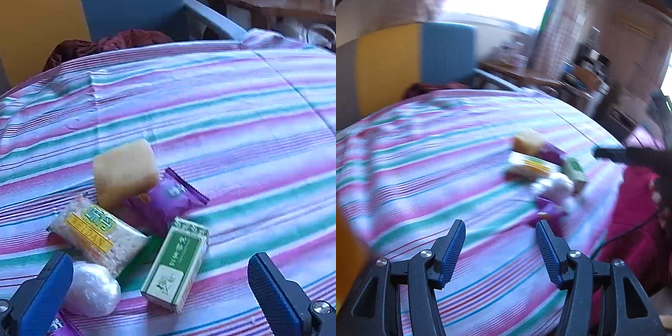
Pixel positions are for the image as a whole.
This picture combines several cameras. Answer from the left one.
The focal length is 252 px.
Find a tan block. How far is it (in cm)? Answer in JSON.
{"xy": [125, 172], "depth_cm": 24.8}
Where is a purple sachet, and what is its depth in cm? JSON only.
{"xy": [167, 199], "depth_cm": 22.8}
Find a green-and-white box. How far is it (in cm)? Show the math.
Pixel: (176, 271)
Opposite edges: (156, 255), (197, 272)
Span in pixels = √((197 − 156)² + (272 − 255)²) = 44 px
True span ≈ 3.5 cm
Distance from the camera = focal length × true span / span in pixels = 252 × 3.5 / 44 = 20.0 cm
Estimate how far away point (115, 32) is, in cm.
81.0
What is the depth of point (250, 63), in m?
0.423
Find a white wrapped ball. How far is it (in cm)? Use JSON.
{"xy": [92, 289], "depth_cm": 17.3}
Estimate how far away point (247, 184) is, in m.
0.263
